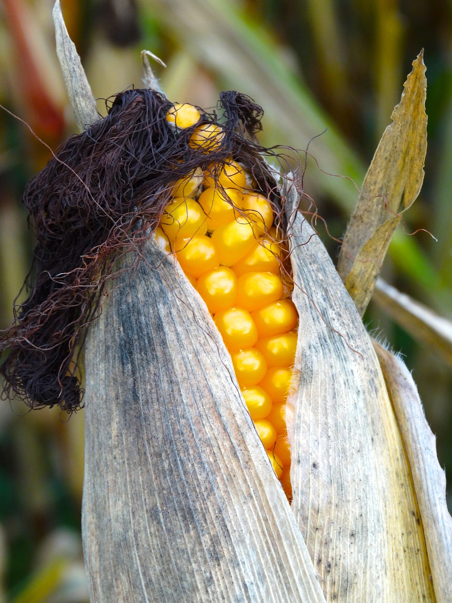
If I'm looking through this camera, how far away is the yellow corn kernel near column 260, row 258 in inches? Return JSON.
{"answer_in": 5.8}

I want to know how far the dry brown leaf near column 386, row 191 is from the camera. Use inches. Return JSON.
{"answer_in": 6.1}

